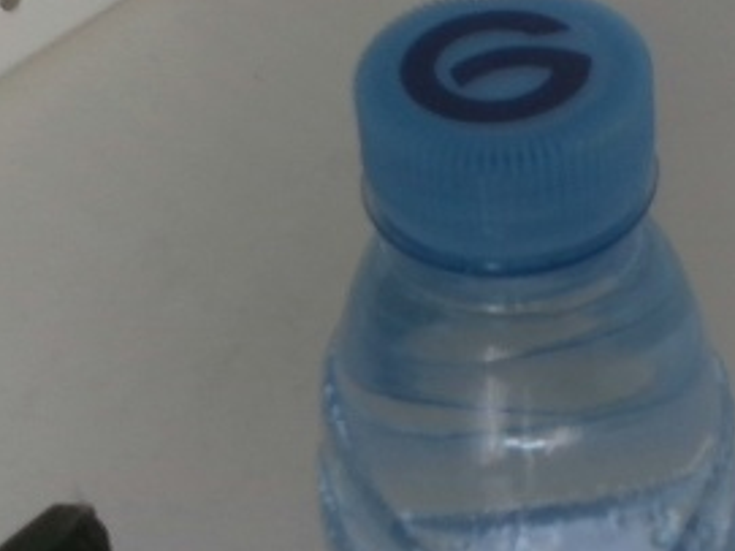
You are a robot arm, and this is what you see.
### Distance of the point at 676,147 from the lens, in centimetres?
36.0 cm

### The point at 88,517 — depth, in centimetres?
11.2 cm

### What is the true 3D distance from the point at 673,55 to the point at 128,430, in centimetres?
21.0 cm

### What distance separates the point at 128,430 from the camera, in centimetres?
30.9 cm

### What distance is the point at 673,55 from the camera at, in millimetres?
393 mm

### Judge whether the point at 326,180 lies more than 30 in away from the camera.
No

